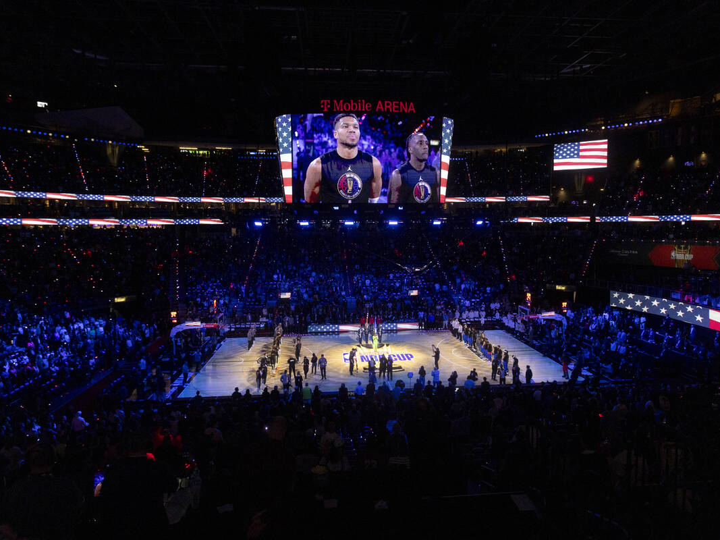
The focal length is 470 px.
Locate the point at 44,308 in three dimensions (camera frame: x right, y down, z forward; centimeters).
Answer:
(-1598, 197, 2390)

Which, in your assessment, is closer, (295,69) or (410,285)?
(295,69)

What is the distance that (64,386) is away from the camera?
16.4 m

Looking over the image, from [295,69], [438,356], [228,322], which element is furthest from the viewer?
[228,322]

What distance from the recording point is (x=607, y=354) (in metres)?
20.5

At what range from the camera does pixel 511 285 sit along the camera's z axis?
108 feet

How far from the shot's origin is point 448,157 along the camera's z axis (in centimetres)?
2396

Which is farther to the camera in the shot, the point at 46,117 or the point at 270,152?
the point at 270,152

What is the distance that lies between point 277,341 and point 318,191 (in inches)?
294

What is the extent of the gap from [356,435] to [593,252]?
30.0 meters

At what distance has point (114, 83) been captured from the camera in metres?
23.9

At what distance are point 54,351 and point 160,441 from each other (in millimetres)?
14741

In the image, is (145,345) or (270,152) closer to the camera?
(145,345)

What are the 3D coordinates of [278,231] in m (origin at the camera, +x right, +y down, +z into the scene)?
(-6.35, -3.03, 36.39)

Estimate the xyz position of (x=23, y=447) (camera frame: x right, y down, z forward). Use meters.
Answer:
(-6.70, 3.52, 9.38)

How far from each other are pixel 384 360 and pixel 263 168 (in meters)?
26.7

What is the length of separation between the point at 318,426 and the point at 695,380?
14.9m

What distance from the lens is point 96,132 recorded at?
33.1 m

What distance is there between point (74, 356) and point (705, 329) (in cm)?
2748

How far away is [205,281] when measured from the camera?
32.0m

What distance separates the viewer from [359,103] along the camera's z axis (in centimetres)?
2099

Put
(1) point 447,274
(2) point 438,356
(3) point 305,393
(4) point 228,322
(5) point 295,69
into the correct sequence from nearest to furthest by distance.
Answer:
(3) point 305,393 → (2) point 438,356 → (5) point 295,69 → (4) point 228,322 → (1) point 447,274

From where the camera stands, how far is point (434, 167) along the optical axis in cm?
2372
